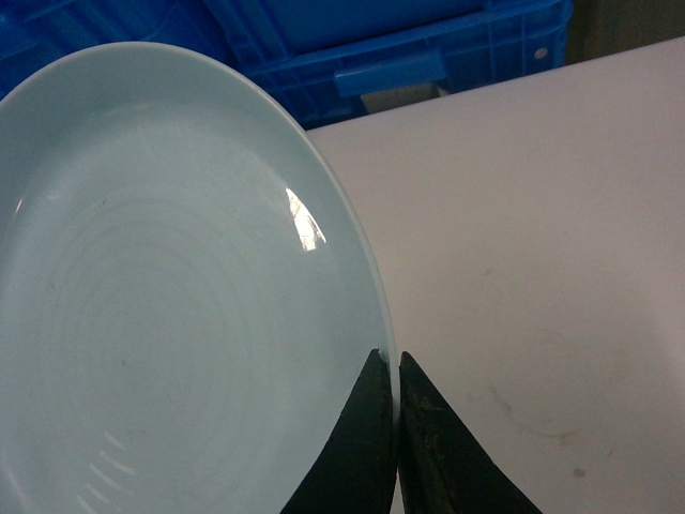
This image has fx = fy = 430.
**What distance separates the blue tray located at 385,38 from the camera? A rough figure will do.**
Around 0.39 m.

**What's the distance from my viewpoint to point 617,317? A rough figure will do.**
Around 0.27 m.

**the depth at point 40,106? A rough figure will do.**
Around 0.13 m.

